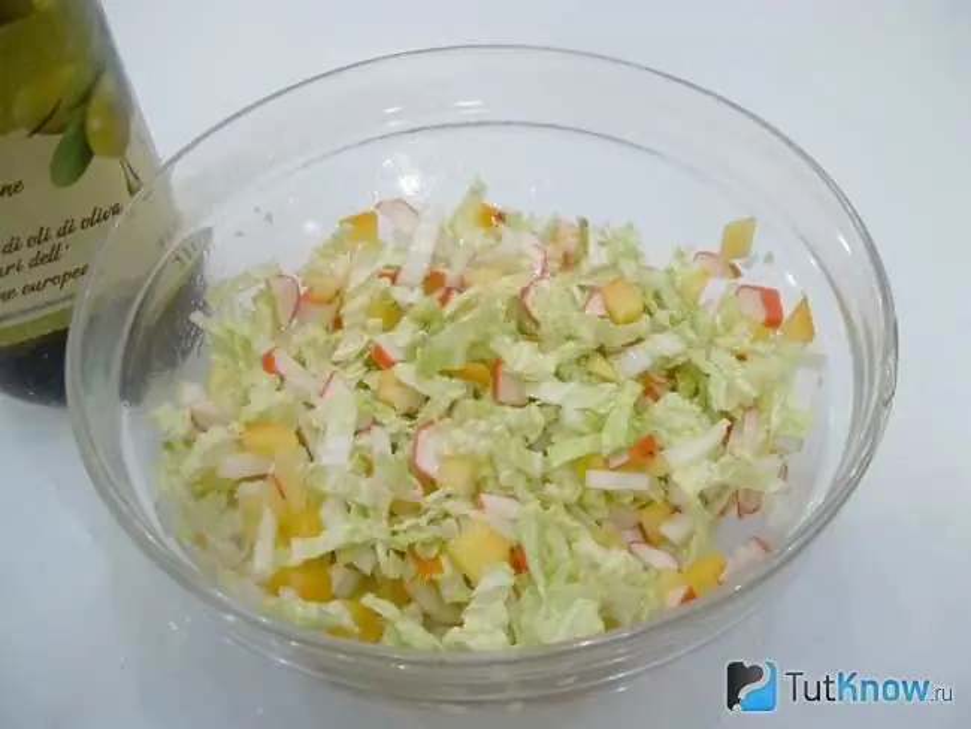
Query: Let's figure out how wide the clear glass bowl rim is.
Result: 20.0 centimetres
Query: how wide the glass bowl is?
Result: 25.1 centimetres
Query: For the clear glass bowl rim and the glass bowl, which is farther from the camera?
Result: the glass bowl
